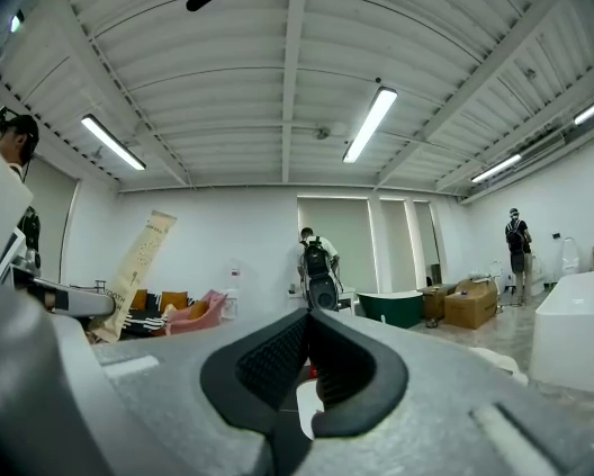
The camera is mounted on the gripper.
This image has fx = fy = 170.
- Distance of the point at (394,243) from the lens? Report lengths in metres. Round it.
- 3.2m
- Say the depth of the point at (342,116). Report lengths in metres. Round it.
- 1.7m
- How much distance lies between the point at (394,243) and the point at (183,199), point to point? Report lengths in metres. Round it.
- 4.4m
- From the camera, how far is the point at (288,225)? Report lengths in metres. Round it.
- 3.0m
- I need to know: is the point at (183,199) over 2m from the camera? Return a boolean.
- true
